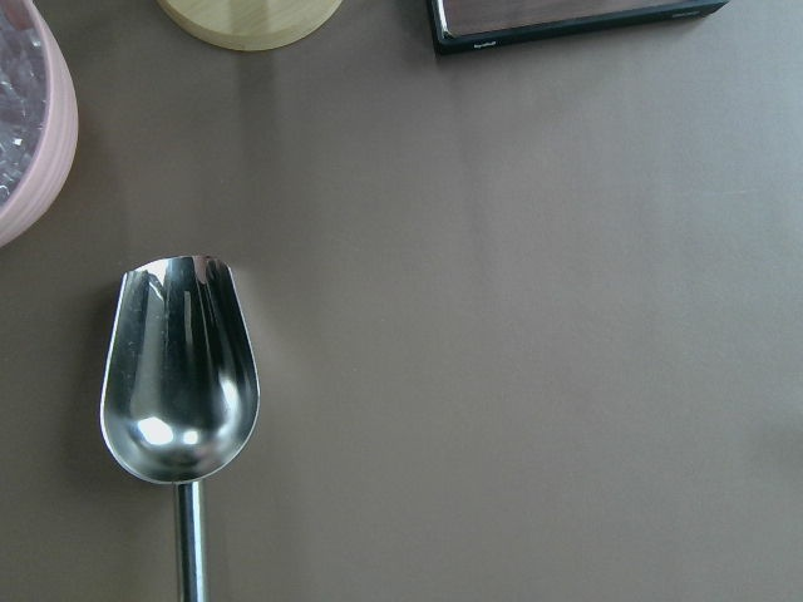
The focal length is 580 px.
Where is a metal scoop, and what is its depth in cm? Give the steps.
Position in the image: (180, 378)
Edges: (99, 416), (248, 436)
Size in the image = sqrt((248 - 99)**2 + (436 - 416)**2) = 150 px
True size ~ 9.1 cm
Depth = focal length * true size / size in the image = 580 * 9.1 / 150 = 35.2 cm
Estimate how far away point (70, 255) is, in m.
0.39
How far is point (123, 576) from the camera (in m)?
0.39
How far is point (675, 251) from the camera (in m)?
0.41
